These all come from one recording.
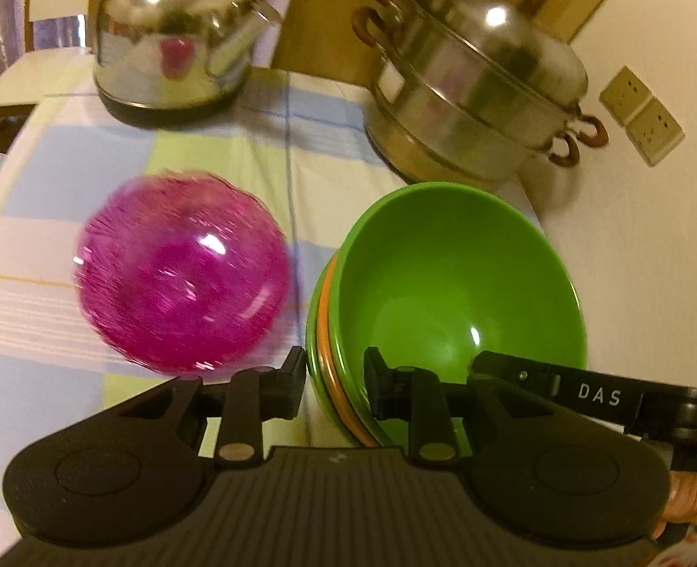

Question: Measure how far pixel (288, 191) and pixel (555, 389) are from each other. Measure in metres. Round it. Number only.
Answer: 0.34

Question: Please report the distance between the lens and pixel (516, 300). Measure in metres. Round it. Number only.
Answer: 0.20

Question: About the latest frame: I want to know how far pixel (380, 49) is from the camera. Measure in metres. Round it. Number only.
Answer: 0.37

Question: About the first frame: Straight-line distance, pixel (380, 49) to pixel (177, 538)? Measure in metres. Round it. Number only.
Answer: 0.49

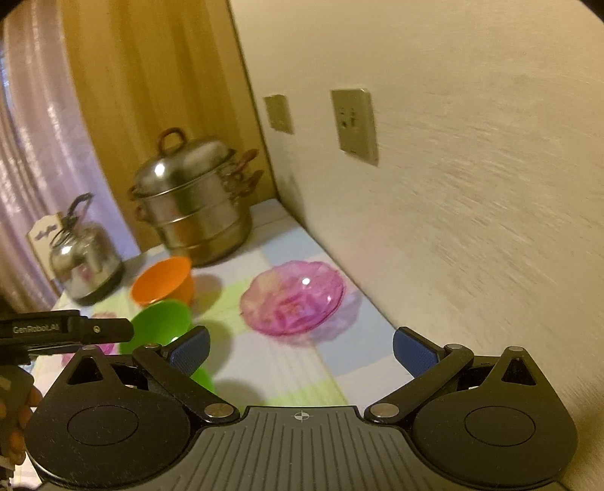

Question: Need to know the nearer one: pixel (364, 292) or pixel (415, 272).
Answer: pixel (415, 272)

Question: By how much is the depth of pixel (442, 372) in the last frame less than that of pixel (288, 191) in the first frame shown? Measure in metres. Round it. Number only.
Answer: 0.31

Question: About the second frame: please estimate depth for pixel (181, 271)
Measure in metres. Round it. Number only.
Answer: 0.59

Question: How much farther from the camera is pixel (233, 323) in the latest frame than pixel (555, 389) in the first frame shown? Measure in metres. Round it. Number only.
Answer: 0.37

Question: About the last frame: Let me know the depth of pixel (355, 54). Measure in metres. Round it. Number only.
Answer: 0.24

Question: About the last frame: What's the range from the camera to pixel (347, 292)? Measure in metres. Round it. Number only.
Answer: 0.50

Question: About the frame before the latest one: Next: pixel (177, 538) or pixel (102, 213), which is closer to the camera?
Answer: pixel (177, 538)

